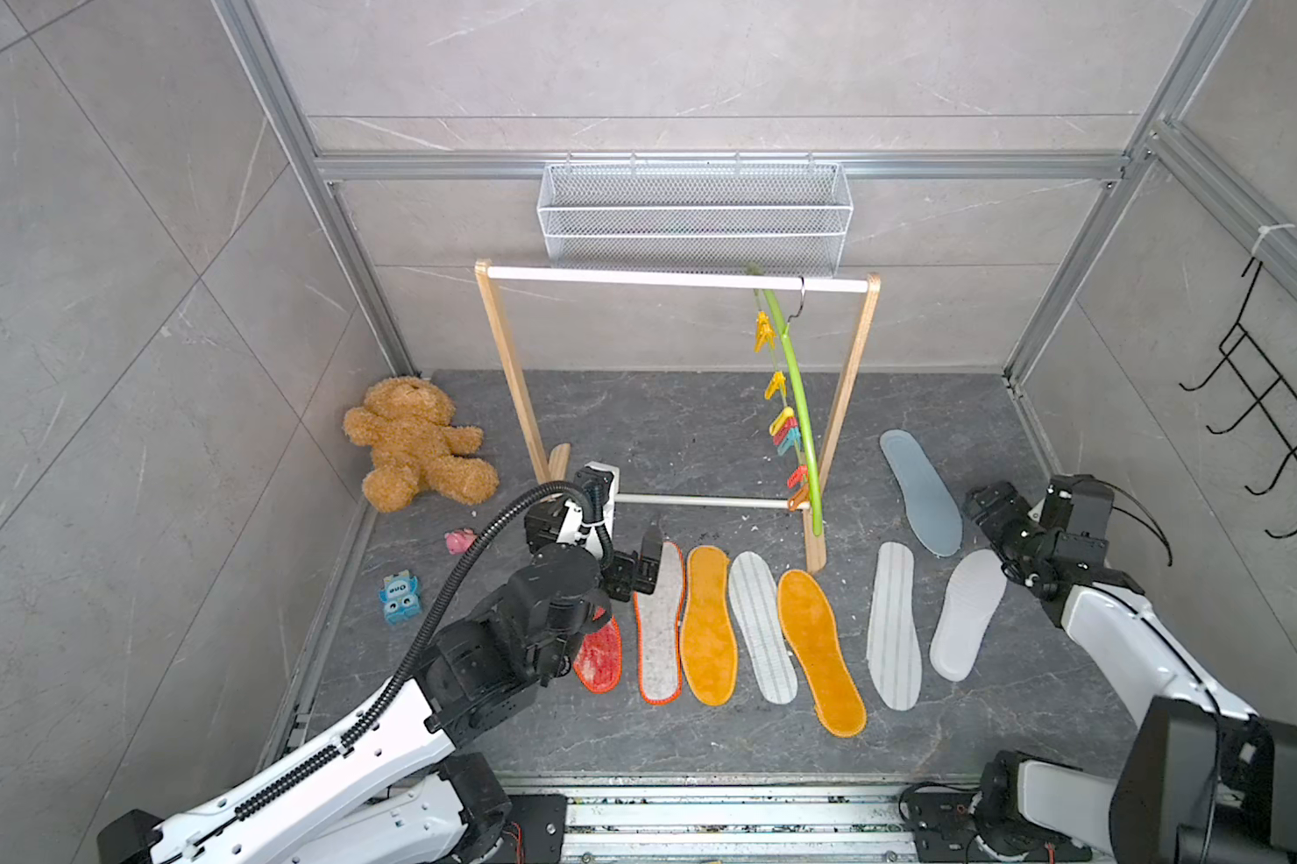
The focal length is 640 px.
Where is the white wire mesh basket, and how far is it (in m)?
(761, 230), 0.955 m
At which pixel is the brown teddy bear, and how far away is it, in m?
(407, 428), 1.035 m
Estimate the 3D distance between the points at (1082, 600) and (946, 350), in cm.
73.5
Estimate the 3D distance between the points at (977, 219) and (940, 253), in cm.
7.4
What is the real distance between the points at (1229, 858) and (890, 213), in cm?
86.1
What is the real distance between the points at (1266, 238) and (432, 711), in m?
0.966
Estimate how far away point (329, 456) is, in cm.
100.5
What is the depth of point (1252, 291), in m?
0.758
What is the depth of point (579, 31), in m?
0.810
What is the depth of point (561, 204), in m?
0.937
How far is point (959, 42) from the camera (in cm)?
82.4
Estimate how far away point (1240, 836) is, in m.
0.419
